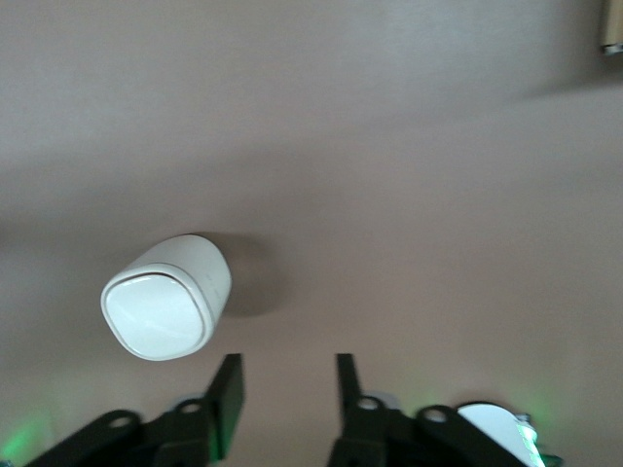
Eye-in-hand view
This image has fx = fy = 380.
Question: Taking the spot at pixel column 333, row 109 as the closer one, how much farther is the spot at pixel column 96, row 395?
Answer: 20.0 centimetres

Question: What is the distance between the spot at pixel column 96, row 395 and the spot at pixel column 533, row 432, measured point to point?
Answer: 79.8 centimetres

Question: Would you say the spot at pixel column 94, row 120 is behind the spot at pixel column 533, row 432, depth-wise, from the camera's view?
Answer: nope

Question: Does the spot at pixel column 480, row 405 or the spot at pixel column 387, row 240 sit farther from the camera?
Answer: the spot at pixel column 480, row 405

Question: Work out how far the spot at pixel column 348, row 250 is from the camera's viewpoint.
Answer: 56.3 centimetres

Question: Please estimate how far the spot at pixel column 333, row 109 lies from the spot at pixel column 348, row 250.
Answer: 20.3 centimetres

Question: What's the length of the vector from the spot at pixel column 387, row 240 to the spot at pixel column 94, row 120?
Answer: 44.4 centimetres

